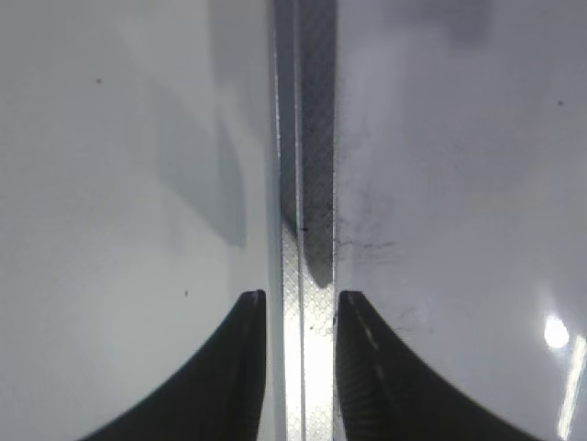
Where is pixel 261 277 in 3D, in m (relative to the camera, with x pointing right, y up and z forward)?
(-0.010, -0.023, 0.144)

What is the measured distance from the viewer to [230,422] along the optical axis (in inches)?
2.57

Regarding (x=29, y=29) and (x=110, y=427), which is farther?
(x=29, y=29)

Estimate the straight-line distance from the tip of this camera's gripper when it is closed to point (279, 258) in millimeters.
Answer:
30

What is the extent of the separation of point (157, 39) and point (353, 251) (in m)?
0.083

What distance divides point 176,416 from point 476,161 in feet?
0.360

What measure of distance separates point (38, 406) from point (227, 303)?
7.1cm

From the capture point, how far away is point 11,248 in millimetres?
131

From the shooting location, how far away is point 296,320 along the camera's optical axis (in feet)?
0.486

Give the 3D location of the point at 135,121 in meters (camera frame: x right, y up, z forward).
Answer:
(-0.044, 0.023, 0.125)

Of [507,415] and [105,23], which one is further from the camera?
[507,415]

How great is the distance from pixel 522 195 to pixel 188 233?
0.341 feet

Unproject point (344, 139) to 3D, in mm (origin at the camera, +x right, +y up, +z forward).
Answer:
(15, 19, 130)

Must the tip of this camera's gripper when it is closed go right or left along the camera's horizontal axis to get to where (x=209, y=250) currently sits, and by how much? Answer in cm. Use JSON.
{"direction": "left", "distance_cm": 2.9}

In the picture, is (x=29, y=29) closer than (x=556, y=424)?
Yes

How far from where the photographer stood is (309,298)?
5.73 inches

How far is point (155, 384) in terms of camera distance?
0.497 ft

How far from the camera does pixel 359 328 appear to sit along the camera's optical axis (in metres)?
0.095

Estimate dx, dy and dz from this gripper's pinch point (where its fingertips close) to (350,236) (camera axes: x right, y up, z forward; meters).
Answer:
(0.015, 0.026, 0.020)

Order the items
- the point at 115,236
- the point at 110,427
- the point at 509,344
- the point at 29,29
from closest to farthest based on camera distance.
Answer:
the point at 110,427 < the point at 29,29 < the point at 115,236 < the point at 509,344

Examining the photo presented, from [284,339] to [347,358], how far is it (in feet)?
0.176

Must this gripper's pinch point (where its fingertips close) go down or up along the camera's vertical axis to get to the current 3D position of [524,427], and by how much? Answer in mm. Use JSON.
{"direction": "down", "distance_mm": 49}

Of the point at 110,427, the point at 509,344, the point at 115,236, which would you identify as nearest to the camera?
the point at 110,427

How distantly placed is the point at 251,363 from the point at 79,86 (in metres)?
0.085

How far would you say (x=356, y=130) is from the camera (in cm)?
12.9

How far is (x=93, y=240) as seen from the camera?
0.440ft

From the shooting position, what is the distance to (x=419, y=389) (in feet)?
0.244
